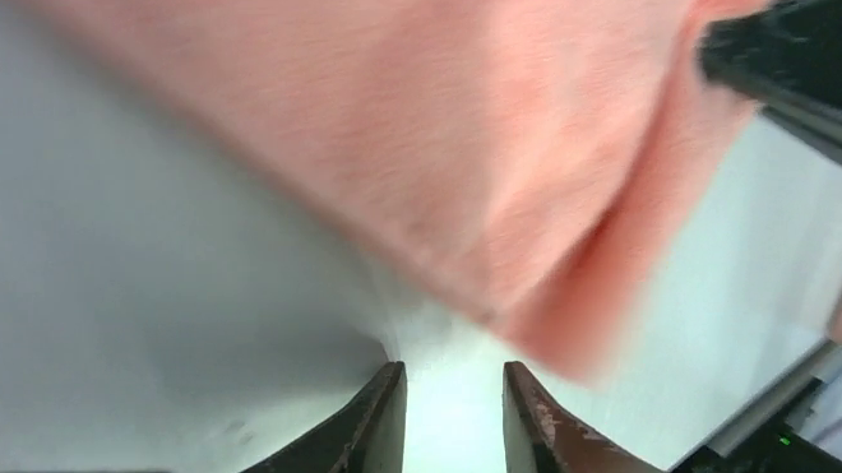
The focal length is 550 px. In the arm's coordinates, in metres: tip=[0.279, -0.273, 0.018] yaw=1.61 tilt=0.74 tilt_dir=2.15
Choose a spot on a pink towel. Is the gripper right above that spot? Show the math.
Pink towel: pixel (498, 130)
Spot straight below the gripper: (430, 354)
Error right in the image ≈ 0.014 m
Error up in the image ≈ 0.061 m
Image right, in the arm's axes = (cos(yaw), sin(yaw)) = (cos(1.61), sin(1.61)) = (-0.039, 0.999)
Image up, in the arm's axes = (-sin(yaw), cos(yaw)) = (-0.999, -0.039)
Move = error right · image right + error up · image up = 0.014 · (-0.039, 0.999) + 0.061 · (-0.999, -0.039) = (-0.061, 0.012) m
Target = tip + move = (0.279, -0.273) + (-0.061, 0.012) = (0.218, -0.261) m
Length of the move = √((-0.061)² + 0.012²) = 0.062 m
Lined up (within 0.02 m)? 0.062 ≥ 0.02, so no
